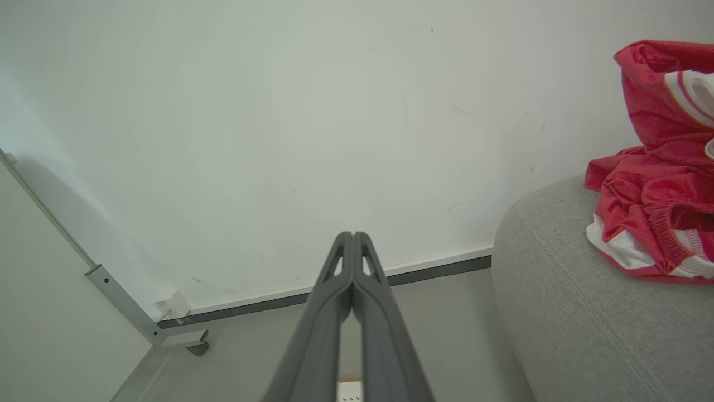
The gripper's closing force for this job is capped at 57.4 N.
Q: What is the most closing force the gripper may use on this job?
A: The gripper may use at most 57.4 N of closing force.
Q: Is point (576, 273) nearer to the point the photo was taken from than point (438, 349)?
A: yes
Q: Who is nearer to the camera, the seat at (580, 312) or point (583, 153)?
A: the seat at (580, 312)
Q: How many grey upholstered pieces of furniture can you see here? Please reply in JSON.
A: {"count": 1}
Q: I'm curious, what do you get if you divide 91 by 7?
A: Dividing 91 by 7 gives 13.
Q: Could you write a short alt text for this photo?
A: A gripper points toward a plain white wall, with a grey padded seat holding a rumpled pile of fabric off to one side.
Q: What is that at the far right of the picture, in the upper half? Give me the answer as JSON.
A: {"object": "crumpled red and white clothing or fabric"}
